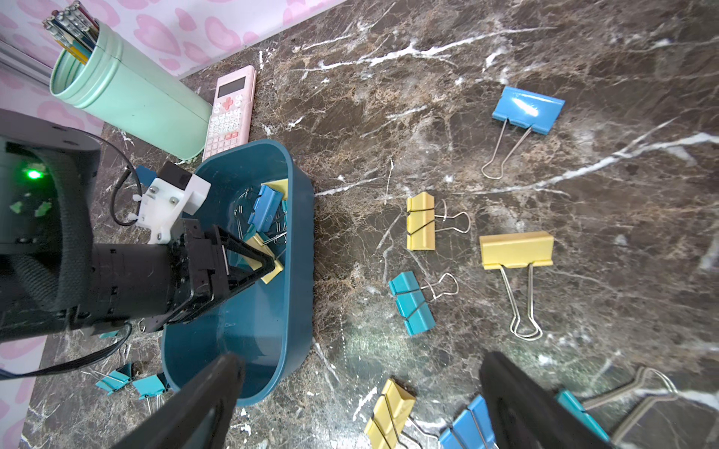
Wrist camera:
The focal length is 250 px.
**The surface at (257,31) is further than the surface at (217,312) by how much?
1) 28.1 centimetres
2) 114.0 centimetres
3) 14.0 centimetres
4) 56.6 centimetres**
3

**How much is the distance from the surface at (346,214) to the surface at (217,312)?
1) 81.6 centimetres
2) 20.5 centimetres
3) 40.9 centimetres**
2

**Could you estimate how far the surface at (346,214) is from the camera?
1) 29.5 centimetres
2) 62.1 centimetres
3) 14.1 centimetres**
1

